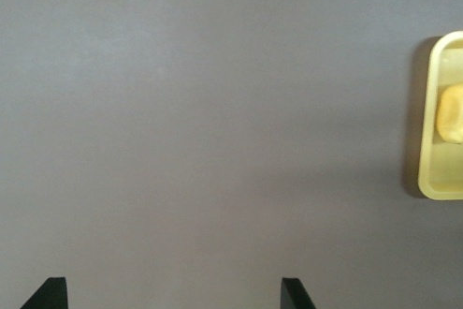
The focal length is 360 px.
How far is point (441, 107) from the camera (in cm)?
56.0
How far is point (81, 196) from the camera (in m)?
0.66
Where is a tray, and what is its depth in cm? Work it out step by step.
Pixel: (458, 167)
Edge pixels: (455, 32), (455, 198)
Span in pixels = 198 - 32 = 166 px
True span ≈ 25.9 cm
Distance = focal length × true span / span in pixels = 360 × 25.9 / 166 = 56.2 cm
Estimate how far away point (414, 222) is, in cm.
61.9
